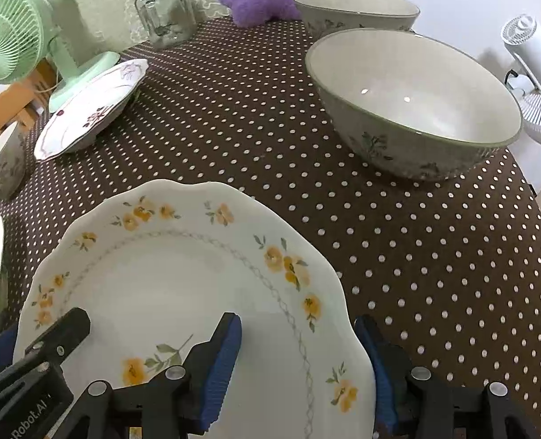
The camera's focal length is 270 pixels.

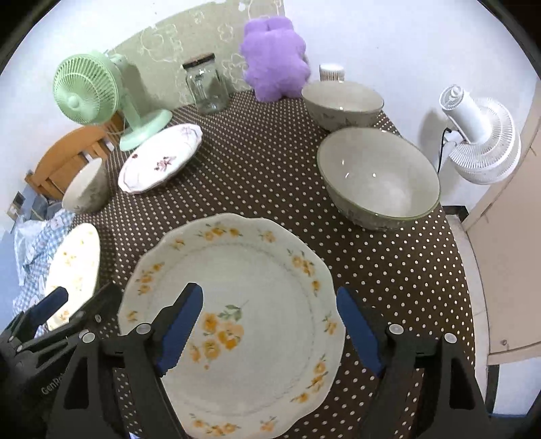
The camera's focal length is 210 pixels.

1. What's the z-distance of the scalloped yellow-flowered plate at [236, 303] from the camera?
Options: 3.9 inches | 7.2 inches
7.2 inches
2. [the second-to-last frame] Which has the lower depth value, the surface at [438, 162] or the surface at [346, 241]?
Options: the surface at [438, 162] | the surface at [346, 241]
the surface at [438, 162]
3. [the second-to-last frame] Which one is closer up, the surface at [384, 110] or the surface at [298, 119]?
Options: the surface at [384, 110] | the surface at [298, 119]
the surface at [384, 110]
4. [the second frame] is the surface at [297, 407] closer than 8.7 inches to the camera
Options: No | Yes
Yes
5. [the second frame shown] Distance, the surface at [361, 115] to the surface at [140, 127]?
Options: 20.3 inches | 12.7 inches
20.3 inches
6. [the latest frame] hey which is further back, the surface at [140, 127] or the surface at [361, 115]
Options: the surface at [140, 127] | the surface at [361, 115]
the surface at [140, 127]
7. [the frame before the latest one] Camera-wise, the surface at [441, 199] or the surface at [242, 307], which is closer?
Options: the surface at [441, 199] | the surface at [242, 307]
the surface at [242, 307]
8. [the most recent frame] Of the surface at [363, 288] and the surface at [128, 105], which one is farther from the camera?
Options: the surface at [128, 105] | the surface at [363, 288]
the surface at [128, 105]
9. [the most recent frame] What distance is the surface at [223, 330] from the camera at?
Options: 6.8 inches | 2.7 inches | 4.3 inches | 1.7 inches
6.8 inches
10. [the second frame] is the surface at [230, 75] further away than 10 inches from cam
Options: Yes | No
Yes
